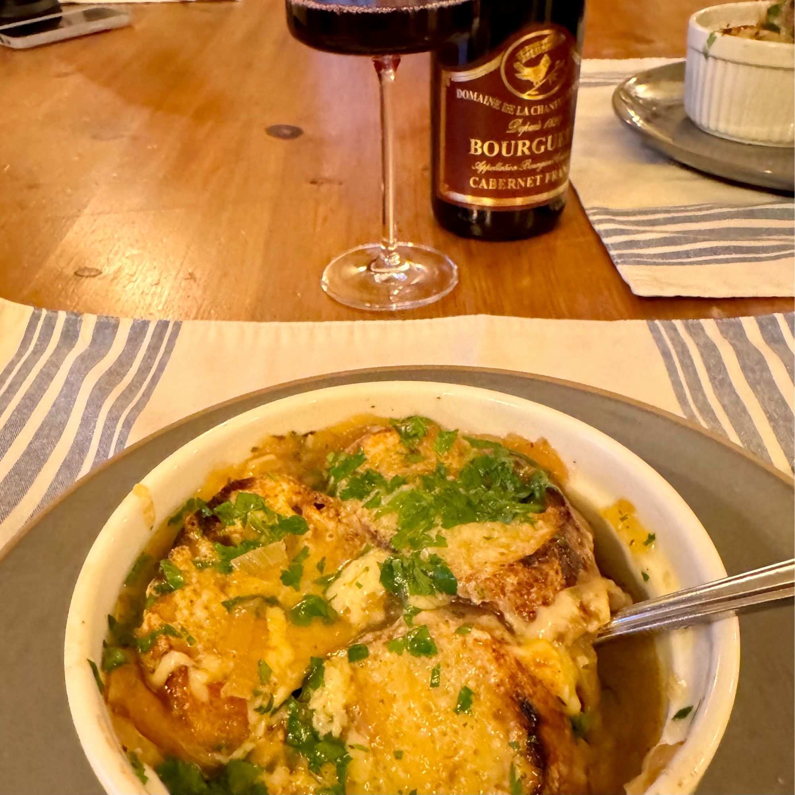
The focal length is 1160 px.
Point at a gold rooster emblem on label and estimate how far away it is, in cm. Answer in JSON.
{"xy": [534, 65], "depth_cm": 58.0}
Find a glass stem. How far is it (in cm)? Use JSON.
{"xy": [386, 163], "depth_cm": 62.1}
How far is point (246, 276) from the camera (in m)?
0.637
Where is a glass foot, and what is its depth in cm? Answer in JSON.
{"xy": [389, 280], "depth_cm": 62.7}
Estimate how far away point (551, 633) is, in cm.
40.8
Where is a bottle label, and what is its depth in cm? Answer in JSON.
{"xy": [510, 123], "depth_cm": 59.3}
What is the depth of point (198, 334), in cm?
58.4
